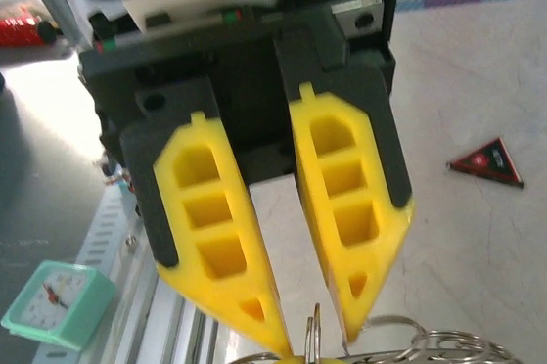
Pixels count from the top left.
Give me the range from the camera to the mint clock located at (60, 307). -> approximately 30.0 cm
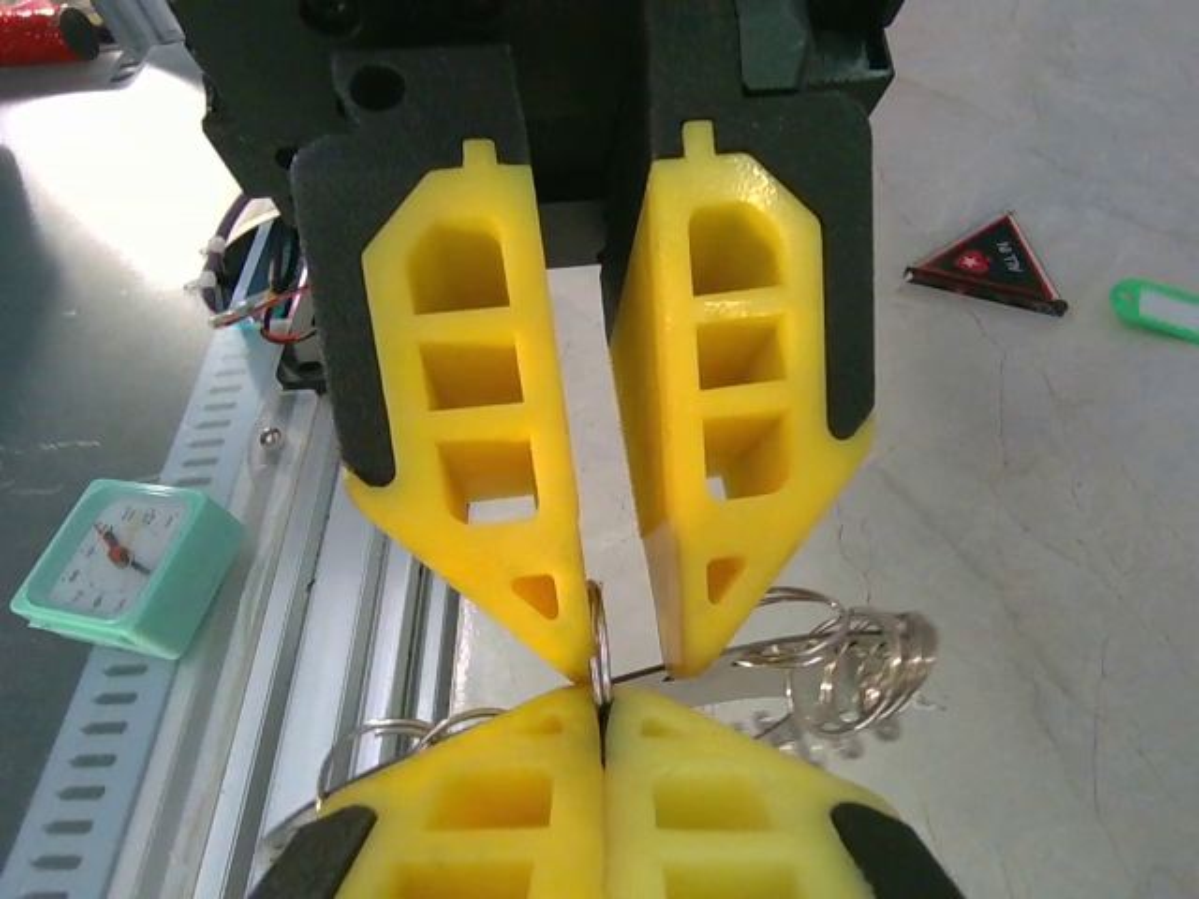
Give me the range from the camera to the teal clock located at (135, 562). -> approximately 28.1 cm
